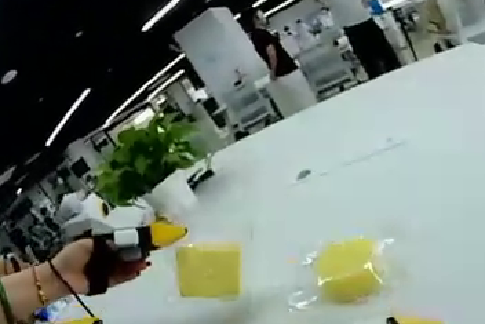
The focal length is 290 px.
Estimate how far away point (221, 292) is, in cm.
37.9
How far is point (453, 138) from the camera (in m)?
0.419
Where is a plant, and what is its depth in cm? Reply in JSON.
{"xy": [149, 152], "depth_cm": 82.9}
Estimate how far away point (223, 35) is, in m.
5.019
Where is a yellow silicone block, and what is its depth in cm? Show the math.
Position in the image: (210, 275)
Edges: (177, 270), (240, 270)
Size in pixels = 240 - 177 = 63 px
Real size: about 8.6 cm
Depth = focal length * real size / size in pixels = 290 * 8.6 / 63 = 39.6 cm
